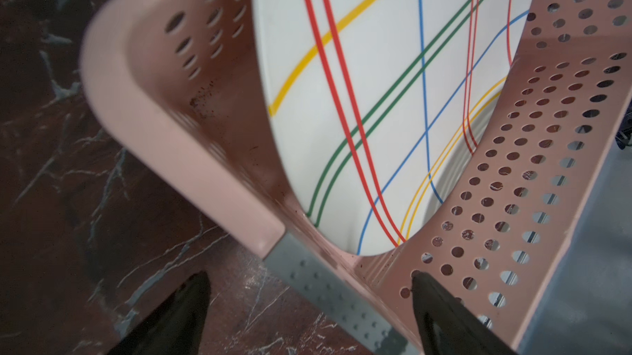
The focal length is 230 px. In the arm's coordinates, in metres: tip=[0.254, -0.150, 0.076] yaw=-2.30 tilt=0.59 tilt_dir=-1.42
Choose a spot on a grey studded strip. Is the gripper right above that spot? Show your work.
Grey studded strip: at (337, 296)
Where the gripper would land: (309, 282)
Offset right in the image ~ 0.001 m
Offset up in the image ~ 0.006 m (as if seen from straight overhead; perspective puts the point's pixel below the landing spot)
Image right, in the arm's axes = (cos(yaw), sin(yaw)) = (cos(-2.30), sin(-2.30)) = (-0.666, -0.746)
Image up, in the arm's axes = (-sin(yaw), cos(yaw)) = (0.746, -0.666)
Move = offset right * image right + offset up * image up = 0.001 * (-0.666, -0.746) + 0.006 * (0.746, -0.666) = (0.004, -0.005) m
Target = tip + move = (0.254, -0.150) + (0.004, -0.005) = (0.258, -0.155) m
Distance to move = sqrt(0.004**2 + (-0.005)**2) = 0.006 m
Lined up (within 0.02 m)? 0.006 < 0.02, so yes
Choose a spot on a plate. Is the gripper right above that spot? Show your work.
Plate: at (373, 87)
Where the gripper would land: (309, 282)
Offset right in the image ~ 0.027 m
Offset up in the image ~ 0.075 m
Image right, in the arm's axes = (cos(yaw), sin(yaw)) = (cos(-2.30), sin(-2.30)) = (-0.666, -0.746)
Image up, in the arm's axes = (-sin(yaw), cos(yaw)) = (0.746, -0.666)
Move = offset right * image right + offset up * image up = 0.027 * (-0.666, -0.746) + 0.075 * (0.746, -0.666) = (0.038, -0.070) m
Target = tip + move = (0.254, -0.150) + (0.038, -0.070) = (0.292, -0.220) m
Distance to move = sqrt(0.038**2 + (-0.070)**2) = 0.080 m
Lined up (within 0.02 m)? 0.080 >= 0.02, so no
